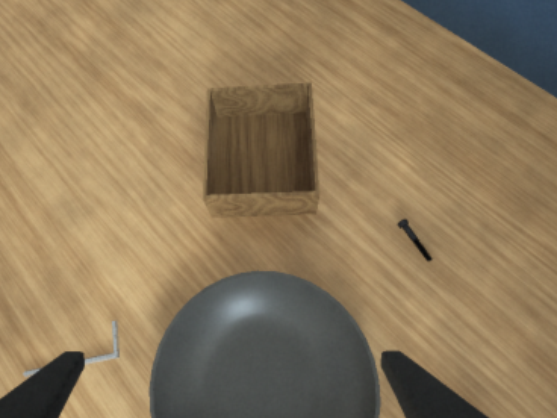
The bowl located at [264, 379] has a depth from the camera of 34.1 centimetres.
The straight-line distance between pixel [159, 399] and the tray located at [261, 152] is 23.3 centimetres.
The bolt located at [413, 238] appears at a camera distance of 37.7 centimetres.
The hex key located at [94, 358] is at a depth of 34.8 centimetres.
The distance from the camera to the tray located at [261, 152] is 41.5 centimetres.
